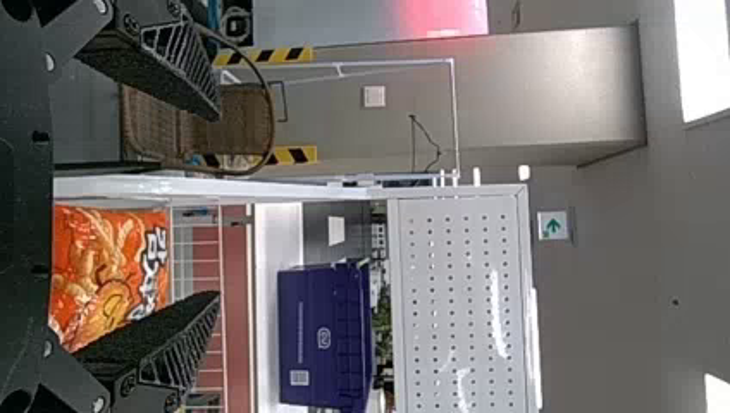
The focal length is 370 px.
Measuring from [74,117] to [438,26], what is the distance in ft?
6.991

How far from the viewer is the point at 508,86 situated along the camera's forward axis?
7.147ft

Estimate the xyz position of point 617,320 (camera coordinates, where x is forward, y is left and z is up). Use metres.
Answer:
(2.435, -1.662, -0.766)

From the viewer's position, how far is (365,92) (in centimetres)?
225.7

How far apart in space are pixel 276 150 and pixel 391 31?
3.758 feet

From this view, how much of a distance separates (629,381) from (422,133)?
6.645 feet

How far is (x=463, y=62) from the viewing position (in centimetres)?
221.9

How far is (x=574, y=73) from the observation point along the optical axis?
84.28 inches

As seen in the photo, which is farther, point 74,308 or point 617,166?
point 617,166

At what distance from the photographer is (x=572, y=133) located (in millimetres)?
2122

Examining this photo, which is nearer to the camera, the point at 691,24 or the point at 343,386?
the point at 343,386

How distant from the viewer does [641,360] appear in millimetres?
2201

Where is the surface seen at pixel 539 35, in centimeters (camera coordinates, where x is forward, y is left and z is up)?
(217.9, -102.8, 100.1)

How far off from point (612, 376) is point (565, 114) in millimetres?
1798

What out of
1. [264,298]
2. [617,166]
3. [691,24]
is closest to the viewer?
[264,298]

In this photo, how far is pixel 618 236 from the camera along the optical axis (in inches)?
94.22

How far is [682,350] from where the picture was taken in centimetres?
187.4

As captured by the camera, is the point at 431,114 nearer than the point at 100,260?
No

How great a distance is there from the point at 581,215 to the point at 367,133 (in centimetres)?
183.8

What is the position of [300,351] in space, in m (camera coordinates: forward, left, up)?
(1.397, 0.243, -0.553)

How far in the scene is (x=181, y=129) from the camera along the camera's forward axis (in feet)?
5.291

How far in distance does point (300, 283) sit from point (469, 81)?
155.9 cm

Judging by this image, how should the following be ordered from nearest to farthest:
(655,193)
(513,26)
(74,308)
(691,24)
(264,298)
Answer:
(74,308) < (264,298) < (691,24) < (655,193) < (513,26)
